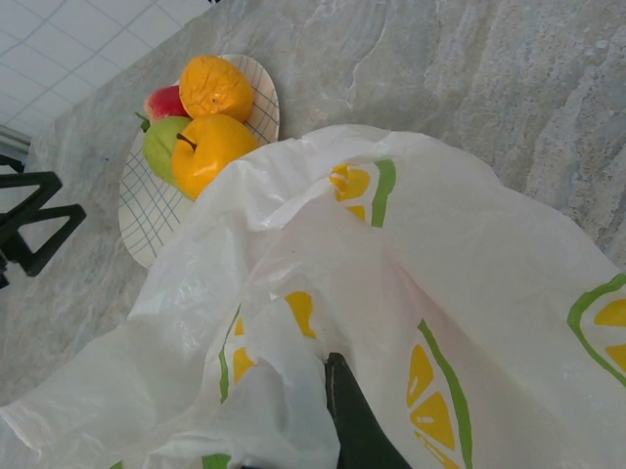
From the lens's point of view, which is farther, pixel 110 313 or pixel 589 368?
pixel 110 313

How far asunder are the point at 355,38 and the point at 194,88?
15.5cm

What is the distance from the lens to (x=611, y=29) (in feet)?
0.765

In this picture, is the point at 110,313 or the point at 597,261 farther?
the point at 110,313

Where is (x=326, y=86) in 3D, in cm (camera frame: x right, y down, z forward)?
(0.9, -13.7, 35.2)

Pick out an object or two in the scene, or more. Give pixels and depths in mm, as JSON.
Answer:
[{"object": "bag", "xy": [391, 254], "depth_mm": 178}]

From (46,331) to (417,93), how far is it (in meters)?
0.559

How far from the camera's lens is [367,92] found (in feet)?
1.064

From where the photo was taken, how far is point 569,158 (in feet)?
0.746

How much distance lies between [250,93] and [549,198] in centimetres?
27.8

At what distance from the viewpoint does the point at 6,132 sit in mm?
757

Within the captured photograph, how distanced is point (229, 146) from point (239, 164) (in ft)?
0.185

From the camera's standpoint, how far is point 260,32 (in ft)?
1.412

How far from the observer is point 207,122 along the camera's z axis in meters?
0.312

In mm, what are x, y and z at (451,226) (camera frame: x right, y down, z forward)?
(67, -4, 191)

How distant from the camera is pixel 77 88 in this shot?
2.185 feet

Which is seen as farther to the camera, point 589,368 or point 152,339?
point 152,339

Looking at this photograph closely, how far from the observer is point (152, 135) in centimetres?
36.5
